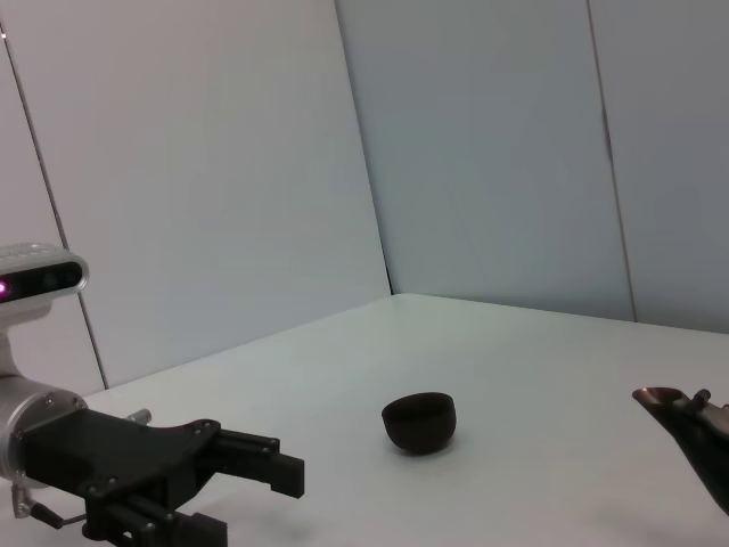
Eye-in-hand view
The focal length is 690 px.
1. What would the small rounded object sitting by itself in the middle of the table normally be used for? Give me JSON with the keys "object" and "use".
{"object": "small cup", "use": "holding a drink such as tea"}
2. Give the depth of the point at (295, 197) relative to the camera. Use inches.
35.8 inches
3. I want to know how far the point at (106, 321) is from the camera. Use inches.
31.8 inches
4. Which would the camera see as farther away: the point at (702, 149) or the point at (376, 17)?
the point at (376, 17)
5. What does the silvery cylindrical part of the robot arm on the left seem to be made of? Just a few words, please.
Silver-coloured metal
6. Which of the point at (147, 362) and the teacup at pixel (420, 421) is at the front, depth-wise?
the teacup at pixel (420, 421)
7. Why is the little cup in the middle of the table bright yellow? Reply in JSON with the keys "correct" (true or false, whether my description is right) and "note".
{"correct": false, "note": "The cup isn't bright yellow; it is very dark, close to black or dark brown."}
